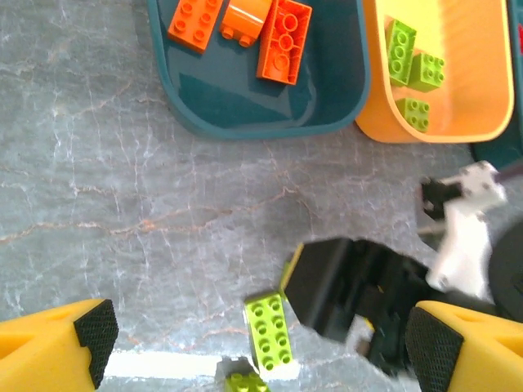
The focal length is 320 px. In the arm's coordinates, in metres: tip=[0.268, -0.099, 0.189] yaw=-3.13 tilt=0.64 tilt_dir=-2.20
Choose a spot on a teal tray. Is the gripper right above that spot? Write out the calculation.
Teal tray: at (245, 103)
Where the gripper would land: (174, 250)
Gap right in the picture: about 0.062 m
Gap up in the picture: about 0.126 m
Picture right, in the arm's axes = (cos(yaw), sin(yaw)) = (cos(-3.13), sin(-3.13)) = (-1.000, -0.012)
Picture up, in the arm's axes = (-sin(yaw), cos(yaw)) = (0.012, -1.000)
Move = gap right * picture right + gap up * picture up = 0.062 * (-1.000, -0.012) + 0.126 * (0.012, -1.000) = (-0.060, -0.127) m
New position = tip + move = (0.268, -0.099) + (-0.060, -0.127) = (0.208, -0.226) m
Length of the move = sqrt((-0.060)^2 + (-0.127)^2) = 0.140 m
Lined up (within 0.02 m)? 0.140 >= 0.02, so no
